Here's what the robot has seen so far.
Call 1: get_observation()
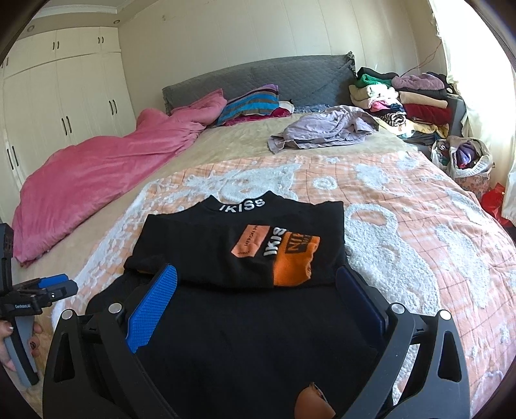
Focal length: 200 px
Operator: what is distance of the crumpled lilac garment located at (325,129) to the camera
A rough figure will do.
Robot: 73 centimetres.
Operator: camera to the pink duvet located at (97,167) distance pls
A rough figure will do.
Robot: 60 centimetres.
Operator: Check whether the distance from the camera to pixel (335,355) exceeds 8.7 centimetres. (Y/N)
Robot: Y.
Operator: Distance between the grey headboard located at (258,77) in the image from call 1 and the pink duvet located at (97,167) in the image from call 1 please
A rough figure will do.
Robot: 171 centimetres.
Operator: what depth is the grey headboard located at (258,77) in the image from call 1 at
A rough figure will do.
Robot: 166 centimetres.
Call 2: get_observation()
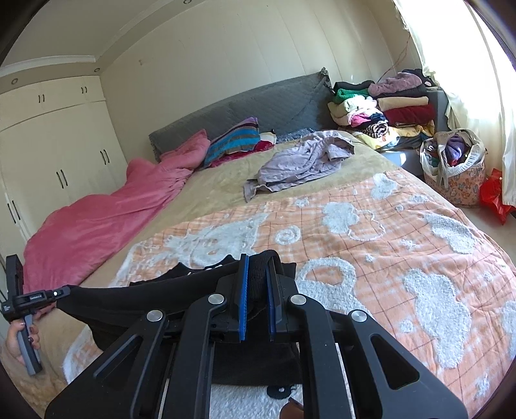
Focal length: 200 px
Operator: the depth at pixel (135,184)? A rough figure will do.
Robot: 111 centimetres.
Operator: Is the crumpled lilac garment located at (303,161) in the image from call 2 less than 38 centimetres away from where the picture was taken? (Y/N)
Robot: N.
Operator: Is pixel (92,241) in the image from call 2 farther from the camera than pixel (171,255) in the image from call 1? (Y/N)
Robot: Y.
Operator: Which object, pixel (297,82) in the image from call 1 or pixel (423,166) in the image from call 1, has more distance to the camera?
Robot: Pixel (297,82) in the image from call 1.
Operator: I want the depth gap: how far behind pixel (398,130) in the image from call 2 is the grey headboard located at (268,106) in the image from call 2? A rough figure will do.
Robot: 65 centimetres.
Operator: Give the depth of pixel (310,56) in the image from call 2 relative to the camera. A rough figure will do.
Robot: 161 centimetres.
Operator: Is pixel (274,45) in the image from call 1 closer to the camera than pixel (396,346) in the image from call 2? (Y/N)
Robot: N.
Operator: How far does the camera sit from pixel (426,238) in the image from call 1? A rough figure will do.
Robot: 23 centimetres.
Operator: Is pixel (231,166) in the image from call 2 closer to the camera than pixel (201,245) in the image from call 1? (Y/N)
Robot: N.
